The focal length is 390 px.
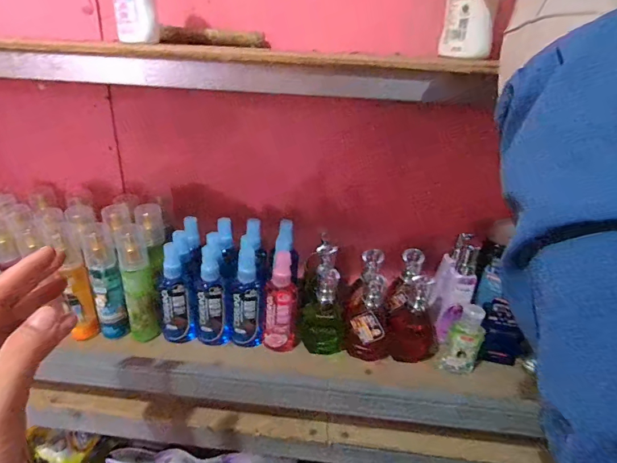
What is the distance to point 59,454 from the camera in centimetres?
63.4

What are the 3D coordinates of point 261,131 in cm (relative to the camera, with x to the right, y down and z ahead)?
(-7.3, -15.3, 58.9)

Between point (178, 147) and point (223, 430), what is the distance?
414mm

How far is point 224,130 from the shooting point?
594 mm

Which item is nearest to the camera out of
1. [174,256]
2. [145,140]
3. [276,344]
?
[174,256]

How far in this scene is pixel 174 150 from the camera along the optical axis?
603 mm

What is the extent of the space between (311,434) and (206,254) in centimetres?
23.8

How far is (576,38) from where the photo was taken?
24.1 cm

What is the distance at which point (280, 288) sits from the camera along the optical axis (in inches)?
18.97

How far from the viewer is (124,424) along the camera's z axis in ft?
1.351

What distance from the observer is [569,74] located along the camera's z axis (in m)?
0.244

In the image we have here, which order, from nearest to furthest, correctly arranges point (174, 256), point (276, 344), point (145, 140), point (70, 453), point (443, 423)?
1. point (443, 423)
2. point (174, 256)
3. point (276, 344)
4. point (145, 140)
5. point (70, 453)

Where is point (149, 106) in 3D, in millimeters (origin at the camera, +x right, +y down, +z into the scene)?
(-242, -190, 567)

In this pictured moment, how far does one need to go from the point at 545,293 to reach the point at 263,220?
427mm

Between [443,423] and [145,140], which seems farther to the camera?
[145,140]

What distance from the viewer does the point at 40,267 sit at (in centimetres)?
23.5

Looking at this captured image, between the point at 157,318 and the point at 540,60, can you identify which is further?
the point at 157,318

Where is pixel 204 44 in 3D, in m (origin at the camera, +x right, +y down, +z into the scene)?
(-0.139, -0.249, 0.504)

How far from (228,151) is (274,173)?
82 mm

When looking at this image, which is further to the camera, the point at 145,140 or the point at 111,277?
the point at 145,140

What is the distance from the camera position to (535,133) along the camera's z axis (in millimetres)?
258

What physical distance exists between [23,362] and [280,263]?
0.312 meters
